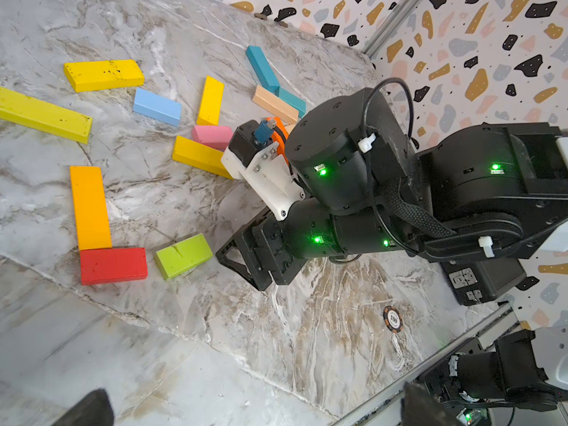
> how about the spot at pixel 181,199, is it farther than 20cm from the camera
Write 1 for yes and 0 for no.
1
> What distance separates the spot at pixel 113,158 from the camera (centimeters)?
Roughly 33.6cm from the viewpoint.
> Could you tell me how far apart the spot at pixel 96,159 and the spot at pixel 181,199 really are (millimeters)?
About 104mm, straight-line.
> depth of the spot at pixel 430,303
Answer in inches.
It's roughly 21.8in from the lens.
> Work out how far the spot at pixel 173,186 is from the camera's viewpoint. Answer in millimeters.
That's 364mm.
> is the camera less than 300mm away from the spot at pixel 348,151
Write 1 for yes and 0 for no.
1
